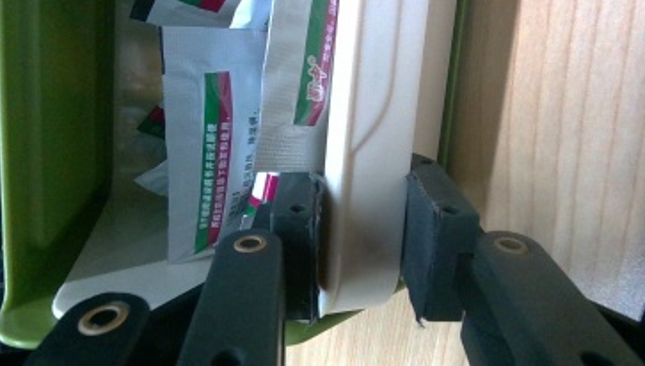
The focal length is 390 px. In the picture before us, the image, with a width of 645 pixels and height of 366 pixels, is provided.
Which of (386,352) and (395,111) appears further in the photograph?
(386,352)

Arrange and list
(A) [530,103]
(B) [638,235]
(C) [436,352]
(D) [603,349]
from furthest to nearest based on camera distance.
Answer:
(C) [436,352], (A) [530,103], (B) [638,235], (D) [603,349]

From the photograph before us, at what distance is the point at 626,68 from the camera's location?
0.087 m

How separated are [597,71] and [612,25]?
11 mm

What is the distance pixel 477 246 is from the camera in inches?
2.89

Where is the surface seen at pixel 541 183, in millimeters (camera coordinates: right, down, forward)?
(61, 0, 107)

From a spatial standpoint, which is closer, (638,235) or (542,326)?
(542,326)

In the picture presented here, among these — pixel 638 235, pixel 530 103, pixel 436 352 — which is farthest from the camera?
pixel 436 352

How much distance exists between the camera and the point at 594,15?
0.093 m

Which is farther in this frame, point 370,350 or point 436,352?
point 370,350

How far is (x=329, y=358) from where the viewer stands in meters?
0.235

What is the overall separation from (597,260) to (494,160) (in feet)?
0.131

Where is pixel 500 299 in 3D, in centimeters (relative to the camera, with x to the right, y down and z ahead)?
(2.8, 1.8, 6.2)

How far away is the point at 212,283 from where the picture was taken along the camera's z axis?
0.063m

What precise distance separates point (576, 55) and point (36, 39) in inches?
5.40

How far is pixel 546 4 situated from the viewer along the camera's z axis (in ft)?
0.342

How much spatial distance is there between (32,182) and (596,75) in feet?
0.473

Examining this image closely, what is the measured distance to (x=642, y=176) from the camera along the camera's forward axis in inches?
3.31

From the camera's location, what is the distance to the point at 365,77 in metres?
0.087

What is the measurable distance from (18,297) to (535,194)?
0.130 m

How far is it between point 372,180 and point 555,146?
5.3 centimetres

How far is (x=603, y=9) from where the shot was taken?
0.091 meters

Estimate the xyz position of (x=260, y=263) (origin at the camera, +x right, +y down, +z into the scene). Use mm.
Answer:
(-11, 14, 68)
